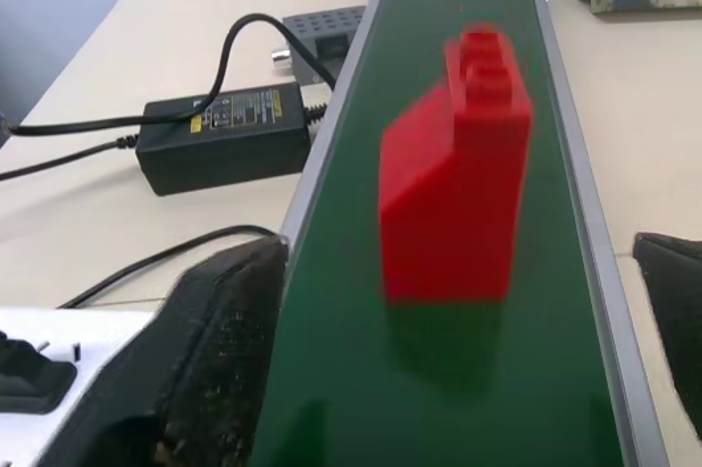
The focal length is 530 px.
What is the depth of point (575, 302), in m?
0.133
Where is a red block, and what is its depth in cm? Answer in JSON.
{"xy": [456, 150], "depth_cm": 10.4}
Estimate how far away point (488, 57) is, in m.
0.112
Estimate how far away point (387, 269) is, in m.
0.125
